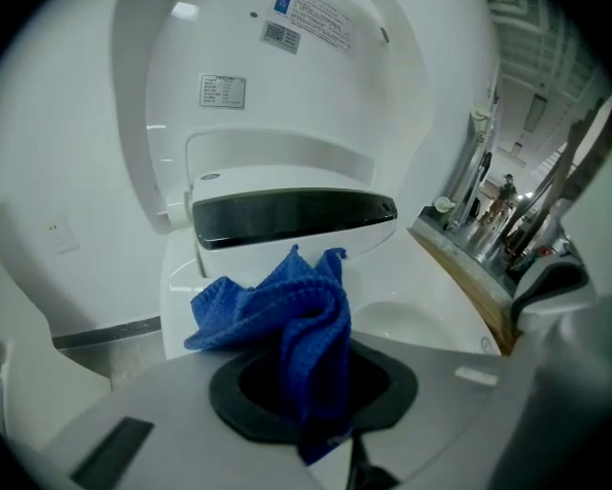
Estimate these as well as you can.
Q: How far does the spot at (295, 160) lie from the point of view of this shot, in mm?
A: About 206 millimeters.
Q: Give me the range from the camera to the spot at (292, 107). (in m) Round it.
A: About 0.16 meters.
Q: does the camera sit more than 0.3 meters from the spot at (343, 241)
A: No.
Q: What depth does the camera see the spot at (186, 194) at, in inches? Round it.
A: About 5 inches.
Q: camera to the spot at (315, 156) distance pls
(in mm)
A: About 217 millimeters.
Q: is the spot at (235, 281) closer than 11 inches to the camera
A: Yes.
